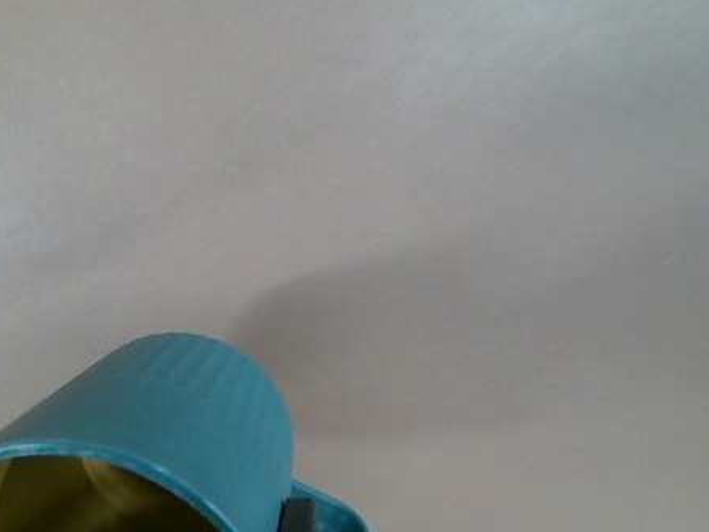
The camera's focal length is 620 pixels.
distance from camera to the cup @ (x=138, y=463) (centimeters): 11
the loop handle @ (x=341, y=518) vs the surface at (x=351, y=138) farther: surface at (x=351, y=138)
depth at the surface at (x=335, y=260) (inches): 11
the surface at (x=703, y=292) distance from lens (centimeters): 29
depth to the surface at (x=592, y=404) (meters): 0.29
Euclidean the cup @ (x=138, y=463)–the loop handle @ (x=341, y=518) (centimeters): 10
